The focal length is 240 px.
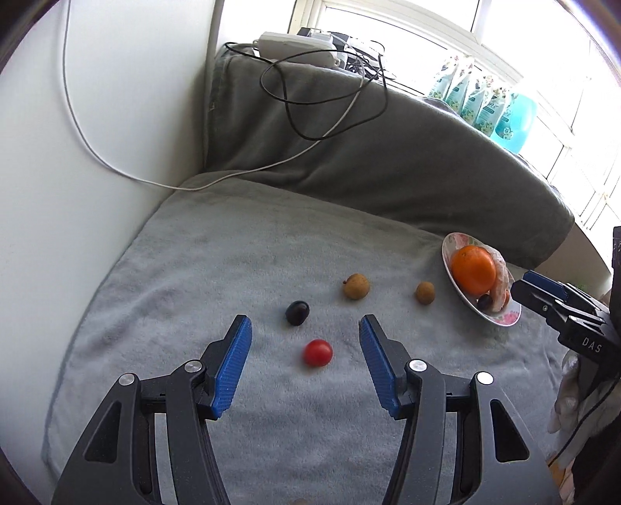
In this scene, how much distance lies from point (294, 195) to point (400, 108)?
0.205 metres

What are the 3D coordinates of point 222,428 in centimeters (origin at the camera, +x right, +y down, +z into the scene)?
(-6.3, 12.8, 13.9)

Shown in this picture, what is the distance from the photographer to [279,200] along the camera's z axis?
33.1 centimetres

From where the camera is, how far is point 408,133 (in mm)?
292

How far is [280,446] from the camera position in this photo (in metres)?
0.140

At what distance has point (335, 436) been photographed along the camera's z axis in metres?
0.152

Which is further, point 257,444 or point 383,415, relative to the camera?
point 383,415

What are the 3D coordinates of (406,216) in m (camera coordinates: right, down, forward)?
(0.177, -0.074, 0.392)

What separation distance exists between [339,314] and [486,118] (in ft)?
2.584

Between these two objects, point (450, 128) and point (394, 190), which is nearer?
point (450, 128)

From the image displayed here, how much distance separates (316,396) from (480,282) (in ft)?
0.823

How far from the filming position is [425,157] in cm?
31.2

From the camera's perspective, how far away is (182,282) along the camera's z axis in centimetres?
21.7

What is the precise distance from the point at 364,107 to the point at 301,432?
0.377 m

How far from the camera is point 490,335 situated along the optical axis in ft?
0.814

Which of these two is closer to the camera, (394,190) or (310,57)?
(310,57)

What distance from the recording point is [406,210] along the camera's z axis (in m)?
0.384
